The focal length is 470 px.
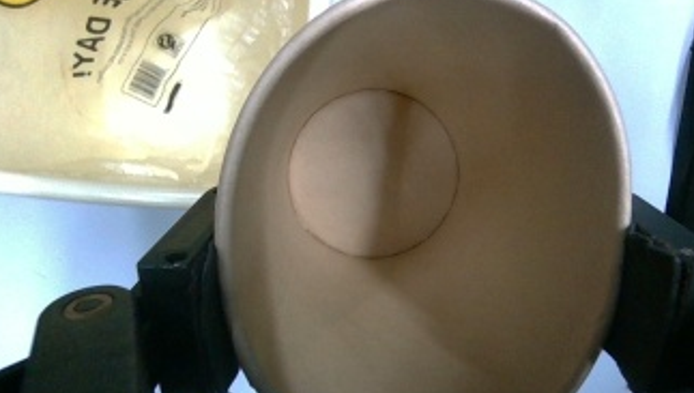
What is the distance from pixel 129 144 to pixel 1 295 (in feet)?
0.483

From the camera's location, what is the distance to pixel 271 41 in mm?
304

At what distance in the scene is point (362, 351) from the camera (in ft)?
0.319

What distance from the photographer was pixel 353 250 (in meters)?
0.151

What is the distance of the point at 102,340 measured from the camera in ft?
0.200

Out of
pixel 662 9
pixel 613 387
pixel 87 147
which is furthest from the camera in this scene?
pixel 613 387

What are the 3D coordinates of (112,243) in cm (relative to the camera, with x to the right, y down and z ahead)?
(-16.2, 3.3, 33.2)

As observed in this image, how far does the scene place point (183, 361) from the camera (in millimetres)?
71

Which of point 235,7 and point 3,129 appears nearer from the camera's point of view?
point 3,129

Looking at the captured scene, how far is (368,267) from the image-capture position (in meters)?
0.144

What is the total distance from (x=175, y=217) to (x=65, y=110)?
0.315 feet

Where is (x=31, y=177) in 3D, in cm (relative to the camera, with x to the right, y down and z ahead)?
(-11.8, -0.7, 18.0)

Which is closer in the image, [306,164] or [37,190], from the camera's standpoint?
[306,164]

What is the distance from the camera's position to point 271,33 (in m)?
0.303

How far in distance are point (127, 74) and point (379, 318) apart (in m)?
0.254

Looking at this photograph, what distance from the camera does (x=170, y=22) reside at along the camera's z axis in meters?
0.287

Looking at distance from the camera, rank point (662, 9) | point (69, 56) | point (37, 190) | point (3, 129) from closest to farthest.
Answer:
point (37, 190)
point (3, 129)
point (69, 56)
point (662, 9)

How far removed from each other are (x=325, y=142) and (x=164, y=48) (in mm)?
208

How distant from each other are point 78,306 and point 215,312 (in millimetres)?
19

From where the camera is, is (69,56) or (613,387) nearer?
(69,56)

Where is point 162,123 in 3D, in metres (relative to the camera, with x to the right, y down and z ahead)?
(-0.119, -0.047, 0.307)

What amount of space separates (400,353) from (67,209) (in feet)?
1.013

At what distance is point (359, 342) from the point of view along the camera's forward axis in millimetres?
99
